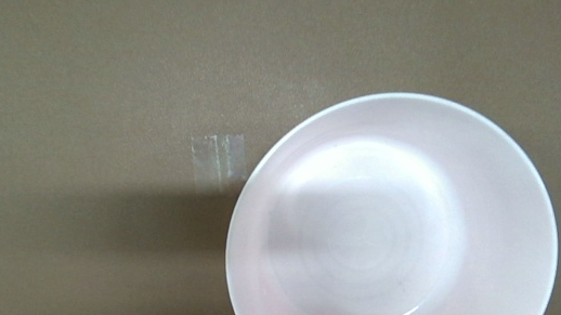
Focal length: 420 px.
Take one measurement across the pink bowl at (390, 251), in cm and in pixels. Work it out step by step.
Real span ≈ 12.2 cm
Edges: (229, 229), (555, 273)
Apparent span = √((555 - 229)² + (273 - 229)²) = 329 px
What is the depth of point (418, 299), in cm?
19.0
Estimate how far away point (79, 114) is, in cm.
18.6
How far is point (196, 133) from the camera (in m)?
0.187
